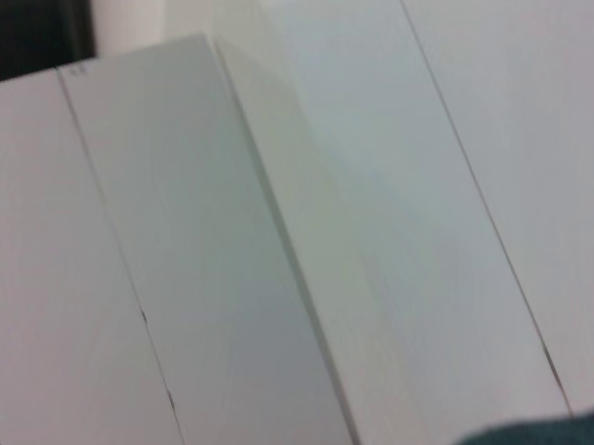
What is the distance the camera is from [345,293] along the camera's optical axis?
114.8cm

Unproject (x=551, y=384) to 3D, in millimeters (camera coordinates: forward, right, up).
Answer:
(655, 271, -172)

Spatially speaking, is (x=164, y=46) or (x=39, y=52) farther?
(x=39, y=52)

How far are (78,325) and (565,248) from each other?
1057mm

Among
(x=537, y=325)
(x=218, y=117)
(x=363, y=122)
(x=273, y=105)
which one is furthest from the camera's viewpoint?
(x=218, y=117)

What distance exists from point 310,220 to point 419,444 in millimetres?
450

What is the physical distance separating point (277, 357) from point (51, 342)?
18.62 inches

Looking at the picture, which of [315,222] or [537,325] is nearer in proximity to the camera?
[537,325]

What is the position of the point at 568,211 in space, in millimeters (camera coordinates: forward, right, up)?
(556, 245, 10)

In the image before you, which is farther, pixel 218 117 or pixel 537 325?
pixel 218 117

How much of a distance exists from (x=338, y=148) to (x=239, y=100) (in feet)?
1.636

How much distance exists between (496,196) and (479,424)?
344 millimetres

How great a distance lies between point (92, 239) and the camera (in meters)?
1.359

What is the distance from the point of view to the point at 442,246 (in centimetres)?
76.8

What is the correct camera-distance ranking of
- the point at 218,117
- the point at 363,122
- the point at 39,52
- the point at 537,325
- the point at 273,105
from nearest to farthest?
1. the point at 537,325
2. the point at 363,122
3. the point at 273,105
4. the point at 218,117
5. the point at 39,52

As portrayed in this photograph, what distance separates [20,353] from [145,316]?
25.8 cm

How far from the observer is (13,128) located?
1373 mm

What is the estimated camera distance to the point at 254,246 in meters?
1.394

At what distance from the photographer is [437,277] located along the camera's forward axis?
803 mm

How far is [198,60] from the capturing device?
143.8cm

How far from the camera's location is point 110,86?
1413 millimetres

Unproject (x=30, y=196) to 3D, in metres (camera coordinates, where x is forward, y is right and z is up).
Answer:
(1.356, -0.570, 0.054)

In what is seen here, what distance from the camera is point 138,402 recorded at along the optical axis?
132.2 centimetres
